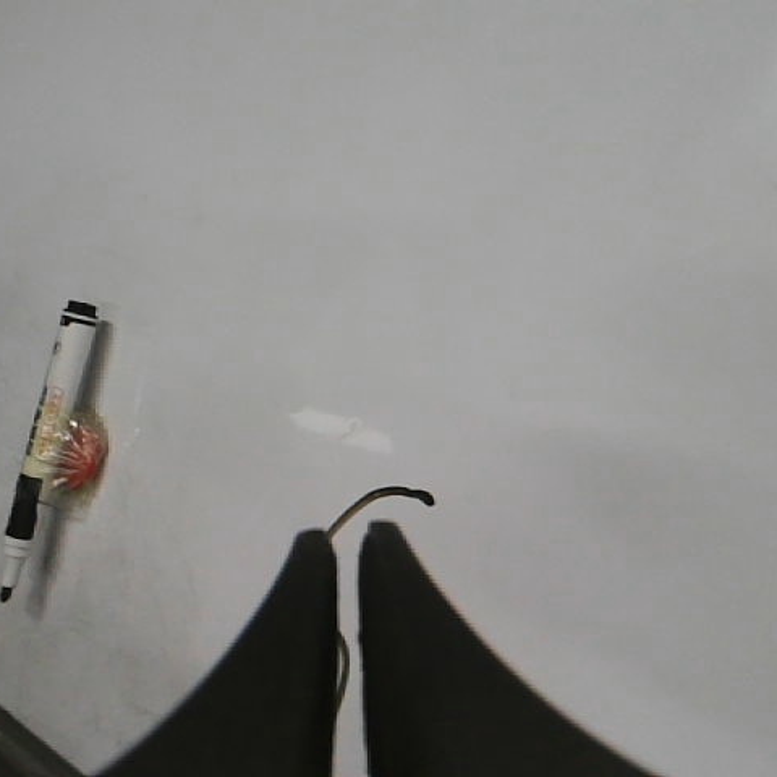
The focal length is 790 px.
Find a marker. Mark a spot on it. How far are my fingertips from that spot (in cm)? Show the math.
Where the fingertips would meet: at (352, 586), depth ≈ 11.7 cm
Marker: at (76, 331), depth ≈ 36.2 cm
Ahead = object depth − fingertip depth = 36.2 − 11.7 = 24.5 cm
Right of the fingertips ≈ -12.4 cm
Down from the fingertips ≈ -5.0 cm
Straight-line distance = √(ahead² + right² + down²) = √(24.5² + (-12.4)² + (-5.0)²) = 27.9 cm
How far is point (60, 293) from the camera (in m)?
0.408
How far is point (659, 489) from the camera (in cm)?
22.9
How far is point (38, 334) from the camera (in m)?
0.415
